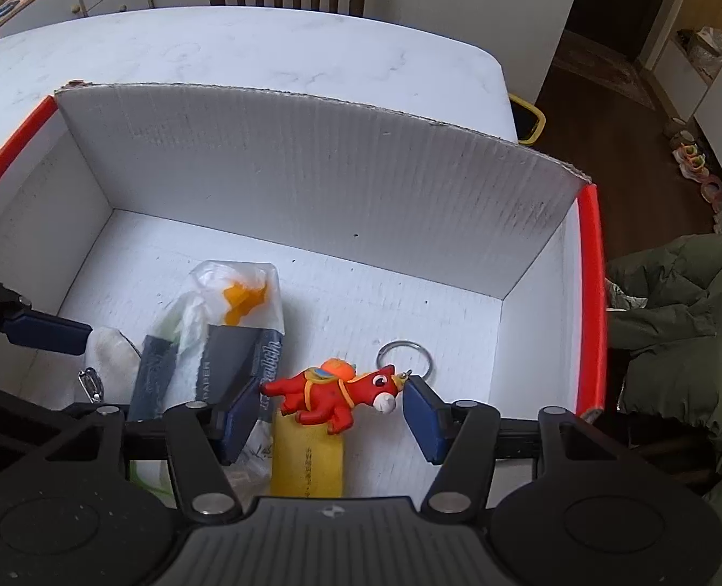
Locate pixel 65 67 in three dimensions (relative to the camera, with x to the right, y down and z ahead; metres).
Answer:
(-0.368, -0.289, 0.347)

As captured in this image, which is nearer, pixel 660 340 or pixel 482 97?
pixel 482 97

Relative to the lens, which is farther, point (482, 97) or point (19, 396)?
point (482, 97)

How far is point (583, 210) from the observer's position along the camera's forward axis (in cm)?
13.9

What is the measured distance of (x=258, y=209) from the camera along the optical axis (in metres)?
0.214

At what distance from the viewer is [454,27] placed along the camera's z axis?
0.940 metres

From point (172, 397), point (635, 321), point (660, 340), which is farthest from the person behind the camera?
point (635, 321)

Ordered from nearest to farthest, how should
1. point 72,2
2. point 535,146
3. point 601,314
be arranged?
point 601,314, point 72,2, point 535,146

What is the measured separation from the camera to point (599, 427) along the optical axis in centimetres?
49.3

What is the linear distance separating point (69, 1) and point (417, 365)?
1.165 meters

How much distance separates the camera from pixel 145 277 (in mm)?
222

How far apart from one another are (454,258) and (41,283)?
242 millimetres

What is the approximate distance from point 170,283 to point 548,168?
0.209 metres

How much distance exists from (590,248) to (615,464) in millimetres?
89

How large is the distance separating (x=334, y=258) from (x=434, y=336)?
2.88 inches

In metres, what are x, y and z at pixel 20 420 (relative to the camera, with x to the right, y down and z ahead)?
(-0.099, 0.039, 0.083)

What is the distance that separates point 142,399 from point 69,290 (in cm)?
13.7

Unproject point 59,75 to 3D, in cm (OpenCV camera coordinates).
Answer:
(-36.7, -27.1, 33.9)

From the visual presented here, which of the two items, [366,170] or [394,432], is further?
[394,432]

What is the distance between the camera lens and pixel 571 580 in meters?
0.037

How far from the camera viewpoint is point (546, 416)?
0.286 feet

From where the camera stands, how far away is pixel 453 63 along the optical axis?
355mm

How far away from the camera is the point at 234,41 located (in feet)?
1.169
